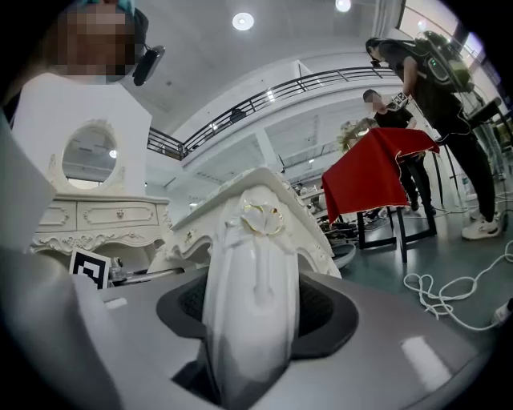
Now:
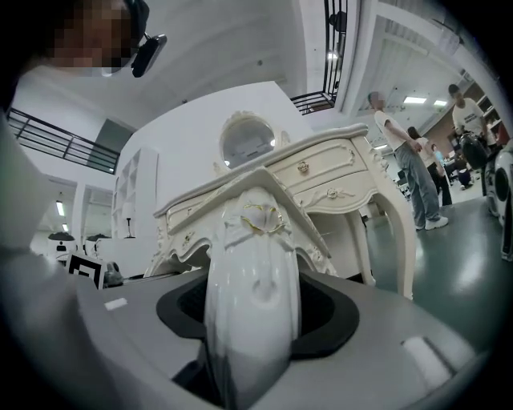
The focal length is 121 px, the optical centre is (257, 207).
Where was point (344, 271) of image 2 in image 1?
hidden
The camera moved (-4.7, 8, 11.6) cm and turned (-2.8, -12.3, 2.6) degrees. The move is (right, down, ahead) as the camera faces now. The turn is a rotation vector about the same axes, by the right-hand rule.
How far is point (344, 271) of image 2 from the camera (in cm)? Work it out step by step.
Match in image 1: hidden, so can't triangulate
Depth by eye ≈ 56.6 cm
